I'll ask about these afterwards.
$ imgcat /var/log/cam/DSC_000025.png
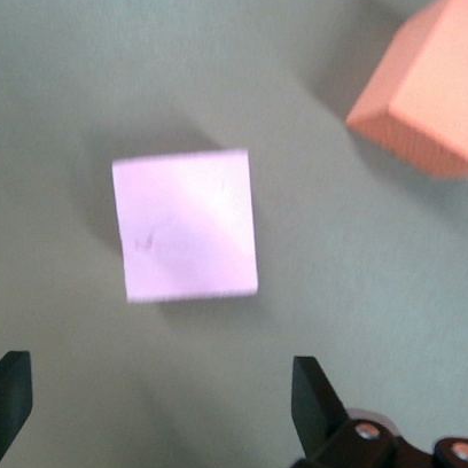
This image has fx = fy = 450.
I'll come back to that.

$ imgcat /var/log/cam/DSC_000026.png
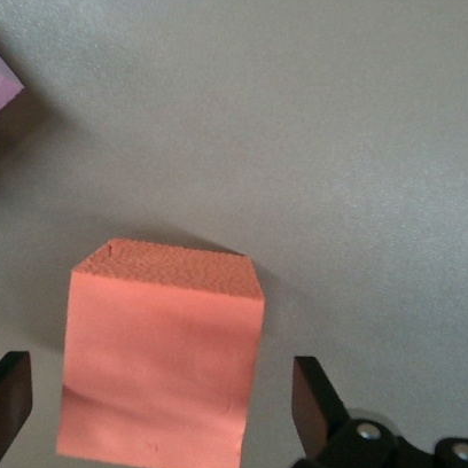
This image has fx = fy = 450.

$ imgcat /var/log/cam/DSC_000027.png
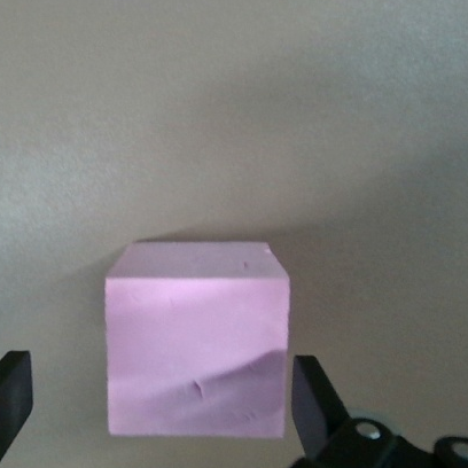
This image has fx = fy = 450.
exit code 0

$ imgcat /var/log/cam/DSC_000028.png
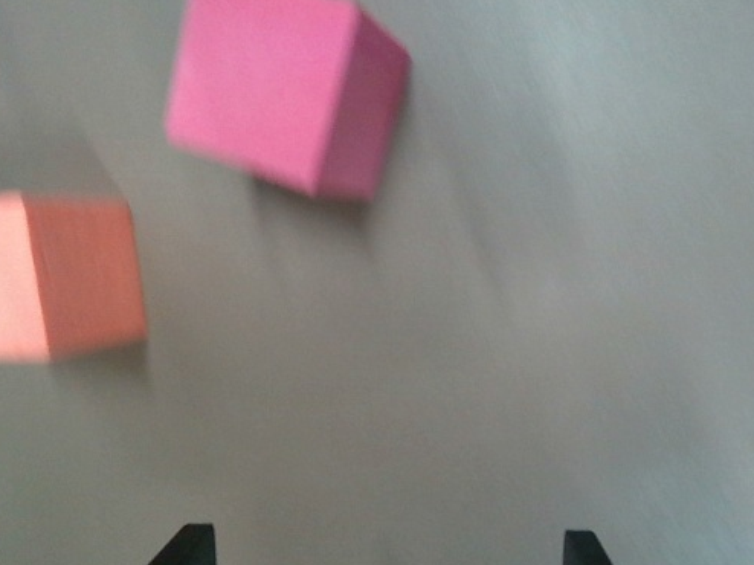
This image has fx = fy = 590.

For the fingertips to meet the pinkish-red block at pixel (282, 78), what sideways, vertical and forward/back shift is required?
To get to the pinkish-red block at pixel (282, 78): 4 cm to the left, 14 cm up and 4 cm forward.
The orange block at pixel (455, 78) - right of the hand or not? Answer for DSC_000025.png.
Yes
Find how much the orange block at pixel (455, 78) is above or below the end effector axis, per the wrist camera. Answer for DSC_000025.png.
Looks like 12 cm up.
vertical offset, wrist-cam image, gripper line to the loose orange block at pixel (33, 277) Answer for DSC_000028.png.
Roughly 8 cm up.
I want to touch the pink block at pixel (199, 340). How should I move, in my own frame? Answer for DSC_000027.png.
Travel 1 cm to the right, 2 cm up and 1 cm back.
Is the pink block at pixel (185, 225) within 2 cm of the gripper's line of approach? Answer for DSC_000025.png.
No
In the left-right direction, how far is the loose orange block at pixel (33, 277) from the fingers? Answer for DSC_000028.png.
Best guess: 15 cm to the left.
